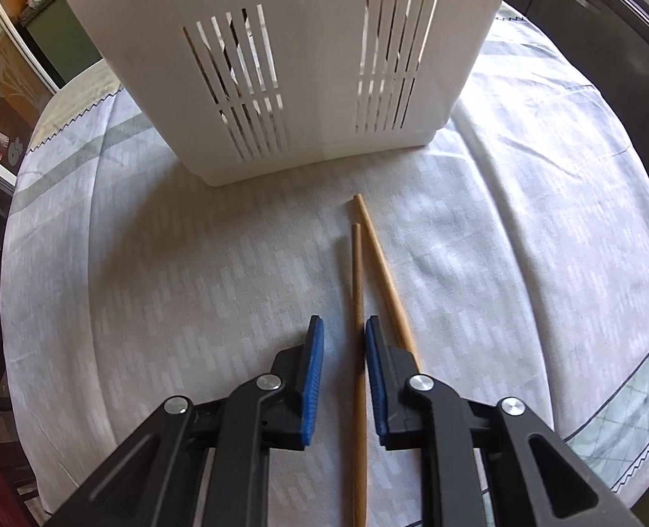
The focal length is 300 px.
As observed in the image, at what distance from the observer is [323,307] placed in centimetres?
13.0

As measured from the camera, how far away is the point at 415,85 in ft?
0.329

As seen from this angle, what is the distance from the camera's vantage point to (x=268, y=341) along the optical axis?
128 millimetres

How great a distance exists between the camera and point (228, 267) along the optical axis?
0.450ft

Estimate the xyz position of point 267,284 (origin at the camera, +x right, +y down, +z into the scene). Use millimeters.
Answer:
(-26, 10, 134)

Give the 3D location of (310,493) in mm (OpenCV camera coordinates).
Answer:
(-8, 106, 109)

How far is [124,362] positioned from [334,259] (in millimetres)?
124

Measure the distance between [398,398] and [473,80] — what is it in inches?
8.09

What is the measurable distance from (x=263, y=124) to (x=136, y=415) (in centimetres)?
15.5

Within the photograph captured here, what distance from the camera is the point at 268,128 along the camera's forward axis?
112 mm

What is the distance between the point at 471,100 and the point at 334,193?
0.383ft

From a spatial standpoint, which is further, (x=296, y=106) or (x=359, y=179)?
(x=359, y=179)

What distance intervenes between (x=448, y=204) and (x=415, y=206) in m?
0.018

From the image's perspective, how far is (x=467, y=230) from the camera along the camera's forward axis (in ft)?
0.447

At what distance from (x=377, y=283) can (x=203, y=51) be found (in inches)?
4.47

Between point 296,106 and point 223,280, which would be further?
point 223,280

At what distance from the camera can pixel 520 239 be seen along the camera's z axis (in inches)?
5.25

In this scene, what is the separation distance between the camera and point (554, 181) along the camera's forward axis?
141mm

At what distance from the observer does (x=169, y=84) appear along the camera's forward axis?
76 millimetres

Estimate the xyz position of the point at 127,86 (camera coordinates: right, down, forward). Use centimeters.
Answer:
(-6.6, -5.7, 7.0)
